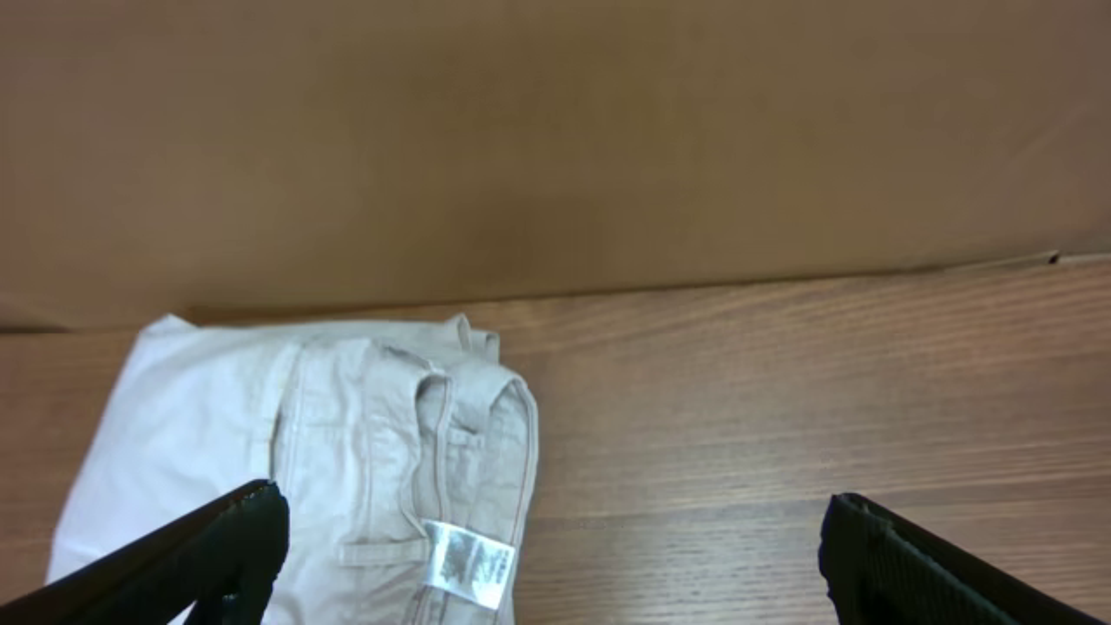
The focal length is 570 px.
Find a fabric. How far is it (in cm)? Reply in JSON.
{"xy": [368, 410], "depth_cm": 34.1}
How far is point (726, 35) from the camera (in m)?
0.244
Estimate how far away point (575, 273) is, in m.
0.420
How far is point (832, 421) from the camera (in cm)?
39.7
